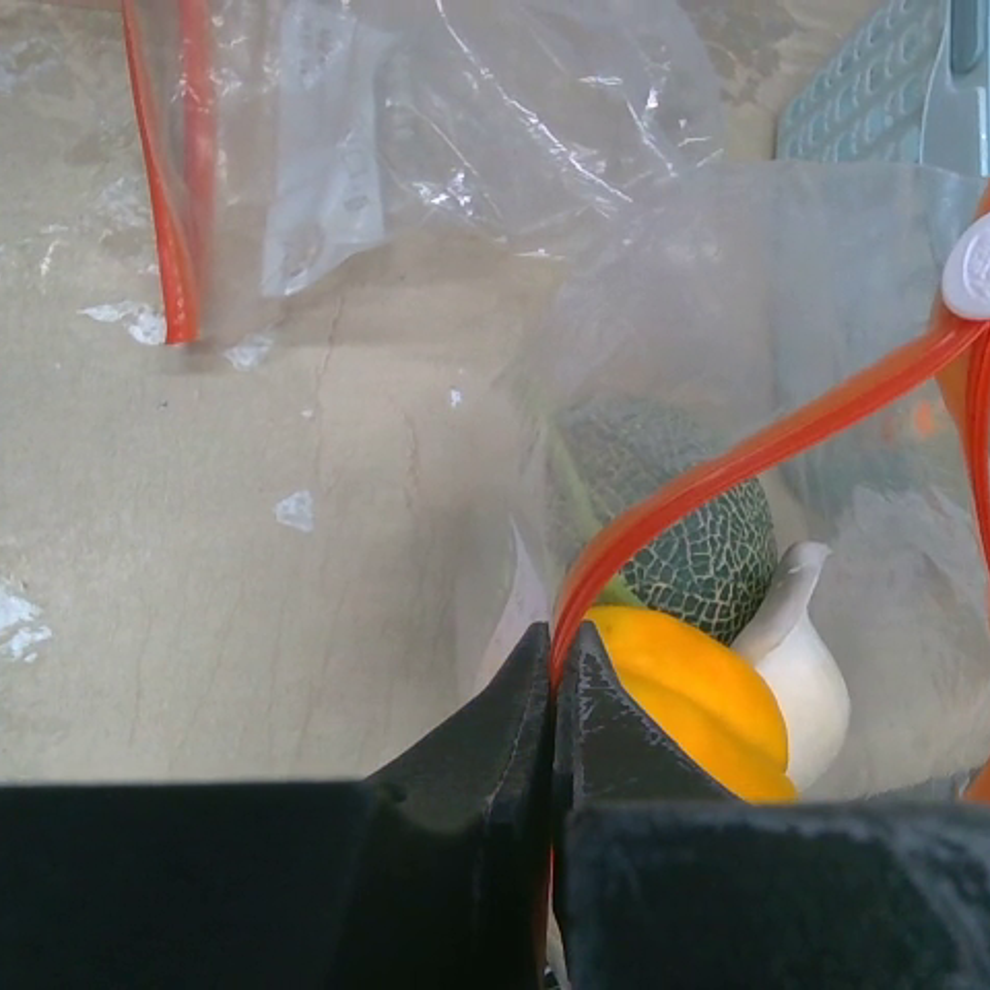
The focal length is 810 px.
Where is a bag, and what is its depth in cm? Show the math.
Pixel: (314, 128)
Endpoints: (147, 172), (683, 172)
Size in pixels = 683 - 147 = 536 px
Physical size ~ 24.6 cm
Distance = focal length * physical size / size in pixels = 810 * 24.6 / 536 = 37.2 cm
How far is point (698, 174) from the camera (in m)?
0.416
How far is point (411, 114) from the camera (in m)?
0.365
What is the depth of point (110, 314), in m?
0.315
